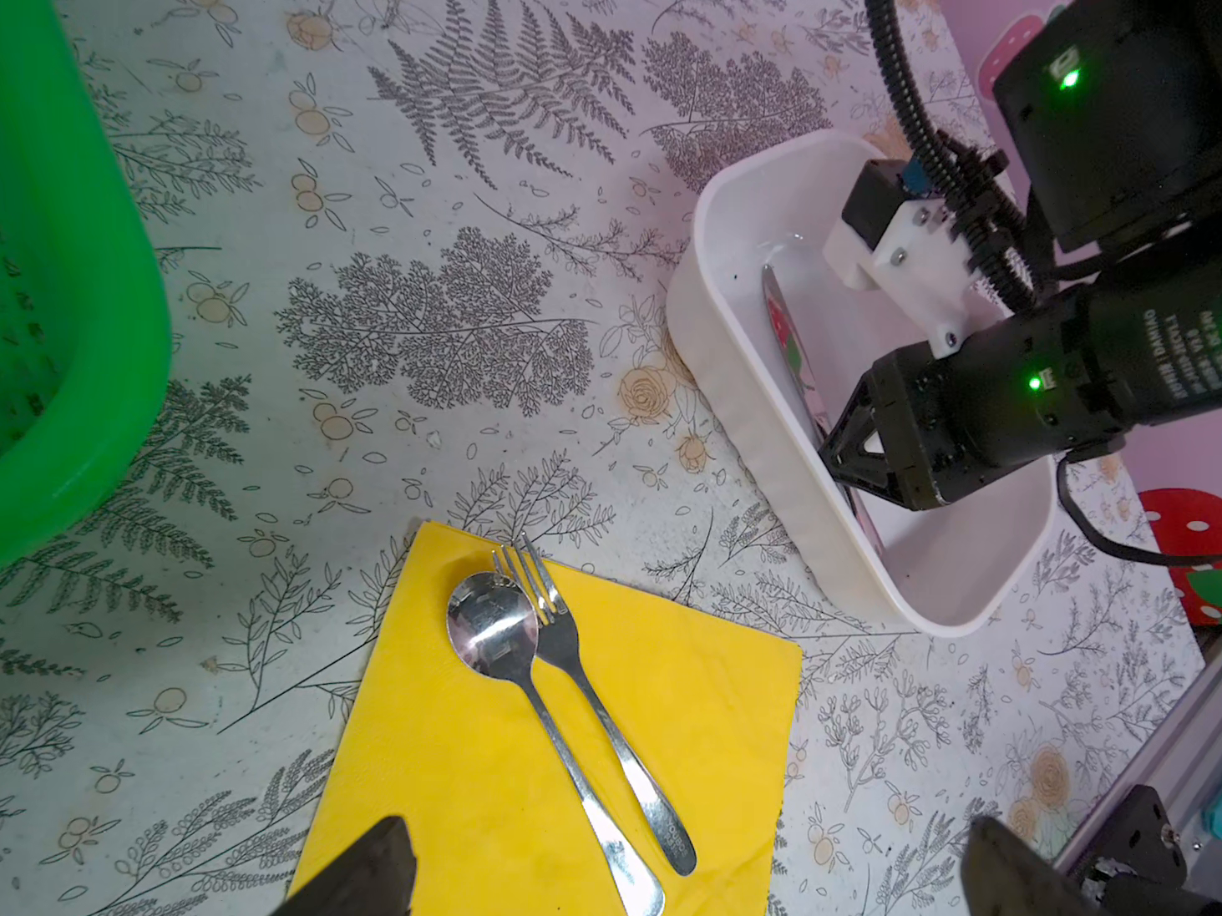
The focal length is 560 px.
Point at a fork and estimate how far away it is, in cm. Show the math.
Position in the image: (556, 638)
Endpoints: (509, 547), (682, 875)
Size in pixels = sqrt((682 - 509)^2 + (875 - 547)^2) = 371 px
Real size: about 16.3 cm
Distance = focal length * real size / size in pixels = 560 * 16.3 / 371 = 24.6 cm
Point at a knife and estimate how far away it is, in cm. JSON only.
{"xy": [778, 315], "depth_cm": 34.3}
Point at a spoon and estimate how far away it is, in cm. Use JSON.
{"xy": [489, 607], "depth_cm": 22.7}
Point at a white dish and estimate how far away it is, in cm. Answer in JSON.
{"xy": [957, 551], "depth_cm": 35.0}
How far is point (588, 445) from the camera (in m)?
0.28
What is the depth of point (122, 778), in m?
0.19
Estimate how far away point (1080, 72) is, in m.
0.16
